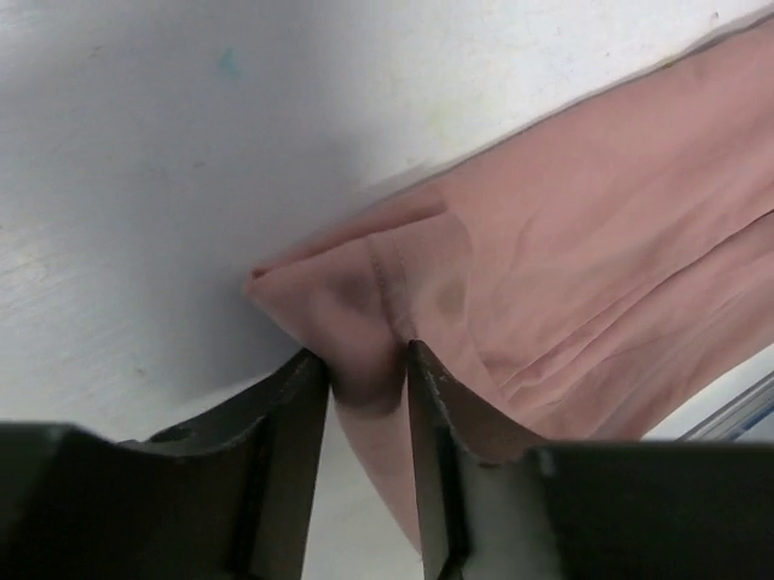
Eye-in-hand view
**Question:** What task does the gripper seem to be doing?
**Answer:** Folding or handling a cloth

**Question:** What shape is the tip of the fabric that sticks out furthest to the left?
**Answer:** It is a pointed corner.

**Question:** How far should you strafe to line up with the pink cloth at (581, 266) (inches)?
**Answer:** Right: 3.2 inches

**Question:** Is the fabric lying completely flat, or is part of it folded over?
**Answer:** Part of the fabric is folded over.

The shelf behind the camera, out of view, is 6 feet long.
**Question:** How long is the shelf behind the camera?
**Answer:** The shelf is 6 feet long.

